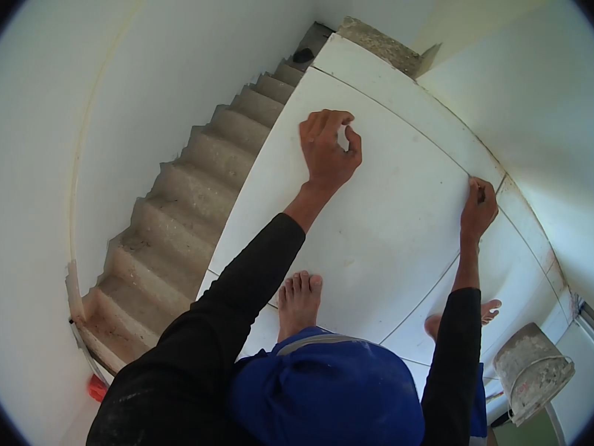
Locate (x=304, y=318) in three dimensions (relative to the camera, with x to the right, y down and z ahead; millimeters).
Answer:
(16, 213, 479)

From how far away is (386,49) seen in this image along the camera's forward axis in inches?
13.93

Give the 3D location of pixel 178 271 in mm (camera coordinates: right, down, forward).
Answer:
(-750, 309, 1283)

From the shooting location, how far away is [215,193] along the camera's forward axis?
58.10 inches

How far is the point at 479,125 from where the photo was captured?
0.33 m

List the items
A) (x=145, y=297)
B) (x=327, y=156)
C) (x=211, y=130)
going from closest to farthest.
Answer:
1. (x=327, y=156)
2. (x=145, y=297)
3. (x=211, y=130)

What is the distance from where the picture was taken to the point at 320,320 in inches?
21.09

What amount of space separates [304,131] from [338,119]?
0.07 m

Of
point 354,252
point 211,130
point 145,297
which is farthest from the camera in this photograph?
point 211,130

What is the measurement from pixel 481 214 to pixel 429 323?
312 millimetres

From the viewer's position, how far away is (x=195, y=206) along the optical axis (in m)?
1.44

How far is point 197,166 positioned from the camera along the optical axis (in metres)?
1.48

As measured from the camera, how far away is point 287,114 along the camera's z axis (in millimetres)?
387

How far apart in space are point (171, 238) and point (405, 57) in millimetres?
1486

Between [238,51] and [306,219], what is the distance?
1902mm

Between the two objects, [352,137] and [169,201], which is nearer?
[352,137]

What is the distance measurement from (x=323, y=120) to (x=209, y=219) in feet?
4.25

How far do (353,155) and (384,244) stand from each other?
210 millimetres

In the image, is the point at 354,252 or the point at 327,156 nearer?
the point at 327,156

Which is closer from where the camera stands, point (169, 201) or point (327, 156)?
point (327, 156)

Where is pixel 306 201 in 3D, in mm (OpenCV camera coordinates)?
(14, -33, 354)

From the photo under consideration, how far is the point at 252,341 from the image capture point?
513 millimetres

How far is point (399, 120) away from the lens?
37.1 cm
